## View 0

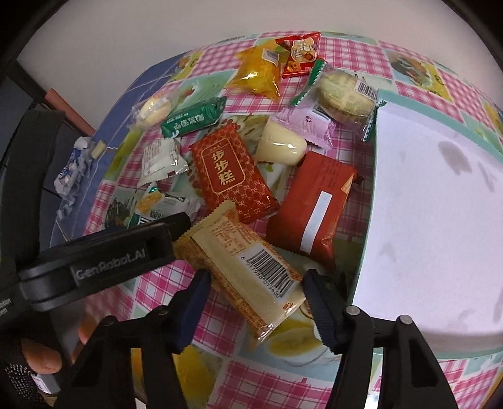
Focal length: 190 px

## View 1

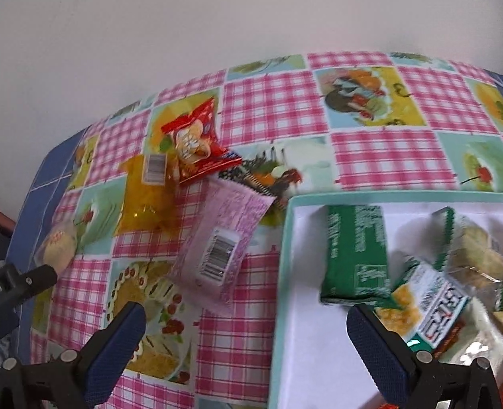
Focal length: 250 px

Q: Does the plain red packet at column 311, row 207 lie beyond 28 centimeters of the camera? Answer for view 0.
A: No
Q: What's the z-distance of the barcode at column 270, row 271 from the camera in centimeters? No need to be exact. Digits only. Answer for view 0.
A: 12
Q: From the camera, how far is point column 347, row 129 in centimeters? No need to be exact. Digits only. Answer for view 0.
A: 16
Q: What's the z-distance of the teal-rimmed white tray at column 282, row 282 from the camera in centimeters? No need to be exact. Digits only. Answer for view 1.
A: 16
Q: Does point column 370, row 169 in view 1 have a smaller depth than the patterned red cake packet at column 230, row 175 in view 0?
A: No
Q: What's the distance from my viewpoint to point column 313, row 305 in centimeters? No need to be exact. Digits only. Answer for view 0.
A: 9
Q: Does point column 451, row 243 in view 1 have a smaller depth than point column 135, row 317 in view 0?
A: Yes
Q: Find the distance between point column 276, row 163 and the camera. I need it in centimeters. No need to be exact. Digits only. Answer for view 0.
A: 16
